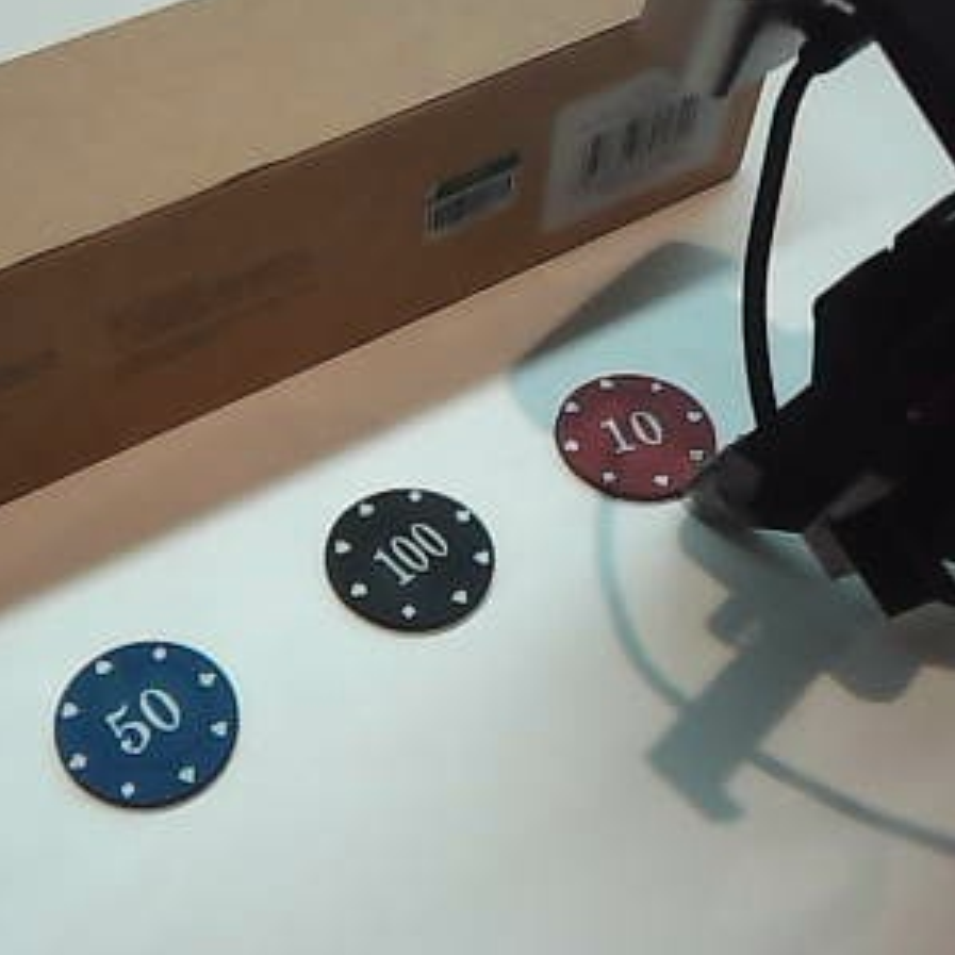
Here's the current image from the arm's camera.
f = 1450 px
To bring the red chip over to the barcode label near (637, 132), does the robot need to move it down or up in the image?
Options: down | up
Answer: up
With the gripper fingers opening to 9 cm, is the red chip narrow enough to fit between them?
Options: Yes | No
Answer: Yes
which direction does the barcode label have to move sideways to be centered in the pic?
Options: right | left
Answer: left
